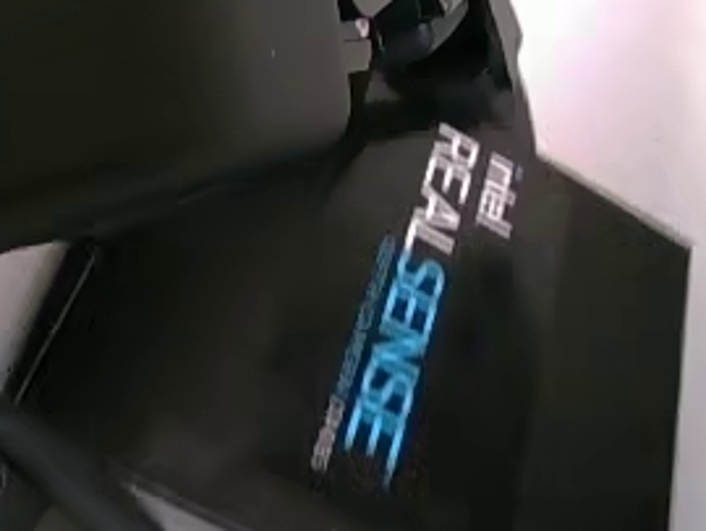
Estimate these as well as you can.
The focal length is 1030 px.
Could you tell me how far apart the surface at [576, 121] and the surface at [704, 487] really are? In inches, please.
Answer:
4.0 inches.
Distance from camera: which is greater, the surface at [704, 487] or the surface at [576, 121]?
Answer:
The surface at [576, 121].
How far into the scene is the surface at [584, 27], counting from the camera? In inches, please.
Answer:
11.7 inches.
